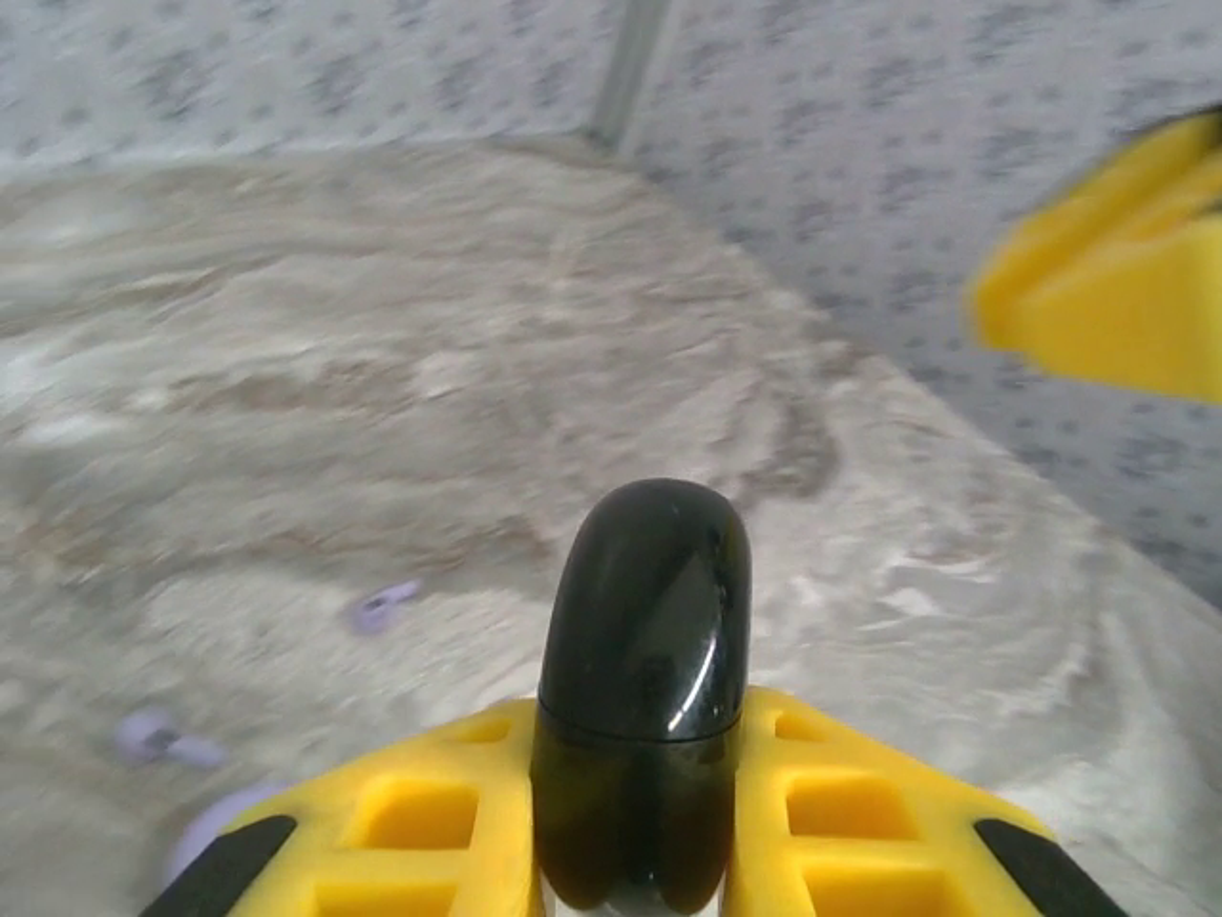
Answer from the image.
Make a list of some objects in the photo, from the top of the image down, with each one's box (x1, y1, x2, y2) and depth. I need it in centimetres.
small purple plastic part: [348, 581, 420, 636]; 30.6 cm
purple round object: [351, 596, 395, 634]; 30.7 cm
small purple plastic part: [113, 707, 227, 770]; 24.8 cm
purple round object: [113, 707, 181, 764]; 24.7 cm
small purple plastic part: [164, 781, 290, 886]; 22.5 cm

